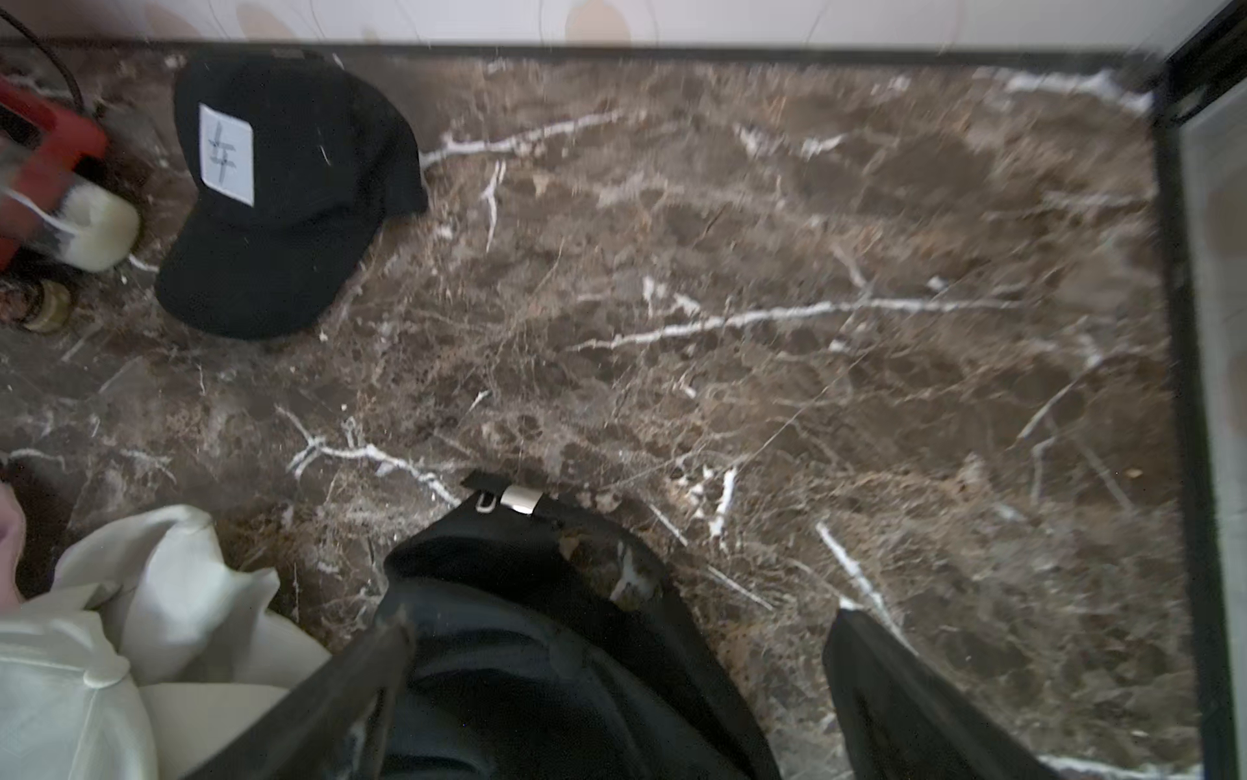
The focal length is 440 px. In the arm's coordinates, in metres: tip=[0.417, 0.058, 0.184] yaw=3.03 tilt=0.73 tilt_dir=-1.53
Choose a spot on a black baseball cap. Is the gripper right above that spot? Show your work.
Black baseball cap: pixel (301, 153)
Going straight down, the gripper lands at: (661, 559)
Error right in the picture ≈ -0.239 m
Error up in the picture ≈ 0.242 m
Picture right, in the arm's axes = (cos(yaw), sin(yaw)) = (cos(3.03), sin(3.03)) = (-0.994, 0.111)
Picture up, in the arm's axes = (-sin(yaw), cos(yaw)) = (-0.111, -0.994)
Move = error right × picture right + error up × picture up = -0.239 × (-0.994, 0.111) + 0.242 × (-0.111, -0.994) = (0.211, -0.267) m
Goal = tip + move = (0.417, 0.058) + (0.211, -0.267) = (0.628, -0.209) m
Distance to move = √(0.211² + (-0.267)²) = 0.340 m
Lined up (within 0.02 m)? 0.340 ≥ 0.02, so no
